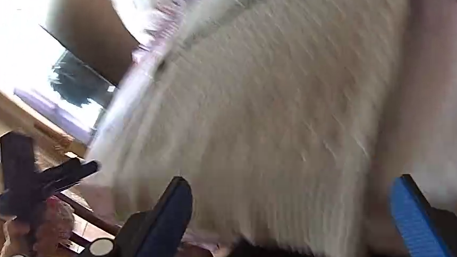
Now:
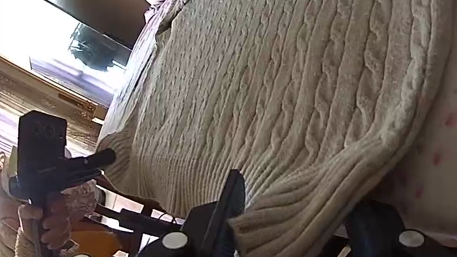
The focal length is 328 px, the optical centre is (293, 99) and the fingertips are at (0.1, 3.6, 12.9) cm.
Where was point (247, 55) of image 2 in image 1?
[251, 93]
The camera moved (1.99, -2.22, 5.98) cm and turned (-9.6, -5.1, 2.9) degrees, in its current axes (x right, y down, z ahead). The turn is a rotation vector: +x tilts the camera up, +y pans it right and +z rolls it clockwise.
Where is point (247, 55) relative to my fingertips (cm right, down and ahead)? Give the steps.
Same point in image 1: (251, 93)
Lens distortion: small
Without the rotation = (251, 93) rotated by (9.6, 5.1, -2.9) degrees = (278, 39)
Shift in x = 278 - 247 = 31 px
Pixels from centre = 278 - 293 = -15 px
Depth = (focal length × move right - pixels from centre × move ahead) / shift = (328 × 1.99 - (-15) × 5.98) / 31 = (652.72 - (-89.7)) / 31 = 742.42 / 31 = 23.9 cm
Right of the camera = (x - centre x) × depth / focal length = (247 - 293) × 23.9 / 328 = -3.4 cm
Down from the camera = (y - centre y) × depth / focal length = (55 - 99) × 23.9 / 328 = -3.2 cm
From the fingertips = (right, down, depth) - fingertips = (-3.4, -3.2, 23.9) - (0.1, 3.6, 12.9) = (-3.5, -6.8, 11.0) cm
Would the fingertips close on that exact spot? no
